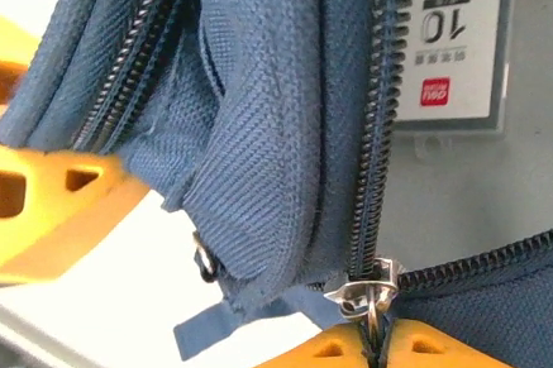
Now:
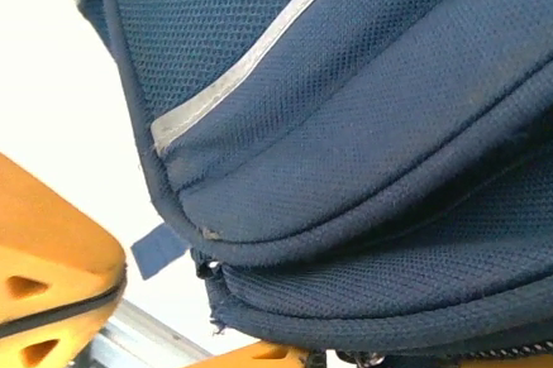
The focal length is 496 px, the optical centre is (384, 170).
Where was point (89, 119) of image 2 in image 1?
[142, 224]
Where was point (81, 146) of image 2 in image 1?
[132, 249]
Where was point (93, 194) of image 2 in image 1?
[138, 293]
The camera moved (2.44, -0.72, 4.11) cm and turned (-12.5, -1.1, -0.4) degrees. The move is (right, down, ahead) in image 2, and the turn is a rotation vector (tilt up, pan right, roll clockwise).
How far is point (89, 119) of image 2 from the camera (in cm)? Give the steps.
Match in image 1: (142, 224)
Lens distortion: small
With the camera's turn undone = (142, 224) rotated by (12.5, 1.1, 0.4) degrees = (154, 114)
Shift in x = 154 - 89 = 65 px
Pixels from centre = 154 - 384 = -230 px
Depth = (focal length * move right - pixels from centre * move ahead) / shift = (496 * 2.44 - (-230) * 4.11) / 65 = (1210.24 - (-945.3)) / 65 = 2155.54 / 65 = 33.2 cm
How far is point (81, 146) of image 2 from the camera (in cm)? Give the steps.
Match in image 1: (132, 249)
Lens distortion: small
With the camera's turn undone = (132, 249) rotated by (12.5, 1.1, 0.4) degrees = (146, 138)
Shift in x = 146 - 81 = 65 px
Pixels from centre = 146 - 384 = -238 px
Depth = (focal length * move right - pixels from centre * move ahead) / shift = (496 * 2.44 - (-238) * 4.11) / 65 = (1210.24 - (-978.18)) / 65 = 2188.42 / 65 = 33.7 cm
